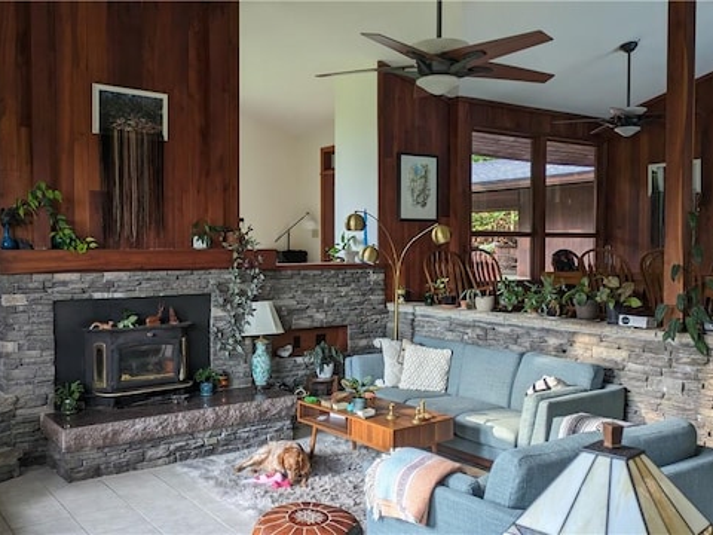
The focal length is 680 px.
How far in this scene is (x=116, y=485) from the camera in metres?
4.60

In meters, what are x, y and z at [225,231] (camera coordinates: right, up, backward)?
(-1.18, 0.33, -6.05)

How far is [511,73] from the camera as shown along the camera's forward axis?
482 centimetres

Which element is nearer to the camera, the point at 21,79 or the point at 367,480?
the point at 367,480

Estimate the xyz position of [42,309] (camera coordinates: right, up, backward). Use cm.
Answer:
(-238, -32, -503)

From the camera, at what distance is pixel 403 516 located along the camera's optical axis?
293 centimetres

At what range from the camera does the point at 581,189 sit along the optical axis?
956cm

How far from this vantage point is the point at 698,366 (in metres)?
4.66

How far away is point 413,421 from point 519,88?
476 centimetres

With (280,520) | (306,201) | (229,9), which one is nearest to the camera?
(280,520)

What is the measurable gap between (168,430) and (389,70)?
3.12 m

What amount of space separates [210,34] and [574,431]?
4459mm

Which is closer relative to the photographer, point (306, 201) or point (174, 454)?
point (174, 454)

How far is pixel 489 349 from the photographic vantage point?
19.1ft

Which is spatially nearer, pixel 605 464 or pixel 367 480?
pixel 605 464

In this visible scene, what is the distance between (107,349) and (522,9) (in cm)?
479

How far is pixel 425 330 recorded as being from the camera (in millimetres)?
6841

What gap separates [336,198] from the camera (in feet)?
25.5

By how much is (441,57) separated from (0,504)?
4010mm

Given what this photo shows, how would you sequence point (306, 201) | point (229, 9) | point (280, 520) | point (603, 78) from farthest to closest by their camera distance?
point (306, 201) > point (603, 78) > point (229, 9) > point (280, 520)

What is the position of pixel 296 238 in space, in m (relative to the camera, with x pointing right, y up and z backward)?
(-0.92, 0.44, -10.27)

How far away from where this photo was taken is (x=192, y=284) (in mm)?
5771

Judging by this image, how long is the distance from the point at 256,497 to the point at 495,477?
2124mm
